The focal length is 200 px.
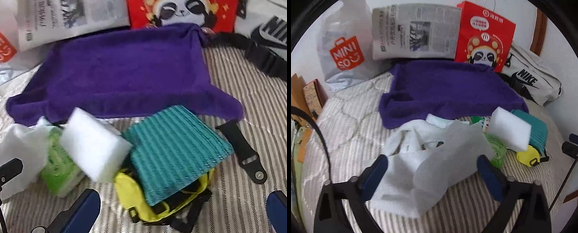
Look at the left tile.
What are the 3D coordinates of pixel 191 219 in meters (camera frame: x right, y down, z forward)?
(0.040, 0.091, 0.151)

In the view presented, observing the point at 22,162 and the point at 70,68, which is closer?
the point at 22,162

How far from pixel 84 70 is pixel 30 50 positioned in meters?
0.196

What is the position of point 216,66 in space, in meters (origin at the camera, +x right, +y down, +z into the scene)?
(0.129, -0.094, 0.329)

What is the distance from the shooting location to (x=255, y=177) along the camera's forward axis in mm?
186

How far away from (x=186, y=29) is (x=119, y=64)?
0.152 m

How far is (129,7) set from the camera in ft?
1.227

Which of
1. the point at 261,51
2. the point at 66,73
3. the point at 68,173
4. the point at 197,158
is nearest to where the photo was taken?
the point at 197,158

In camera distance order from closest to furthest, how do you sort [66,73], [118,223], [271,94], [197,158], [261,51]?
[197,158]
[118,223]
[271,94]
[261,51]
[66,73]

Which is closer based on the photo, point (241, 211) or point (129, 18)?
point (241, 211)

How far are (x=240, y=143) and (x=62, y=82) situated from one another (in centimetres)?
34.1

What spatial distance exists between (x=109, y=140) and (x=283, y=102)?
0.874ft

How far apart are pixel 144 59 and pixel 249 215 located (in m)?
0.314

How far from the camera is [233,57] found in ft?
1.124

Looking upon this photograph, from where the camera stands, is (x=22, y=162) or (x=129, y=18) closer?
(x=22, y=162)

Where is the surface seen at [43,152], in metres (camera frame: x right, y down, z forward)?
(-0.126, 0.040, 0.215)

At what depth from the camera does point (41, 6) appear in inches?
14.41

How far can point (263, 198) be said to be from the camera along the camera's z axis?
17.0 centimetres

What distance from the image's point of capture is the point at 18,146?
0.659 ft

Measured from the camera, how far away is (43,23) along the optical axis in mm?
382

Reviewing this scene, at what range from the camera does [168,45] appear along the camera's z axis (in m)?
0.380

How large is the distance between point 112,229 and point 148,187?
7.1cm

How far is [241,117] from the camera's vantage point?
0.240m
